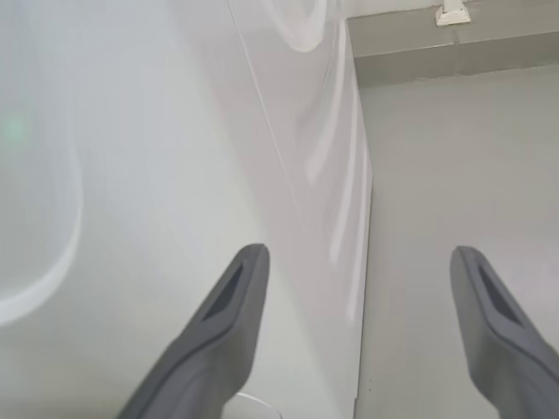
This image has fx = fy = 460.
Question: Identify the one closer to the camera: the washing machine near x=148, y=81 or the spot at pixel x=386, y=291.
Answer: The closer one is the washing machine near x=148, y=81.

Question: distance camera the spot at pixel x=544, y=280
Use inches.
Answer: Estimated at 18.8 inches.

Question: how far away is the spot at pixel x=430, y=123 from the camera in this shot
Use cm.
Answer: It's roughly 75.2 centimeters from the lens.

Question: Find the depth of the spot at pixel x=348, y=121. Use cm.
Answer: Roughly 49.0 centimeters from the viewpoint.

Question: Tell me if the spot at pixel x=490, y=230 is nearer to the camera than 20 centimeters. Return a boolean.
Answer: false

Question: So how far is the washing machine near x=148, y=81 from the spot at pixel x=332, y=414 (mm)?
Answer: About 290 millimeters apart.

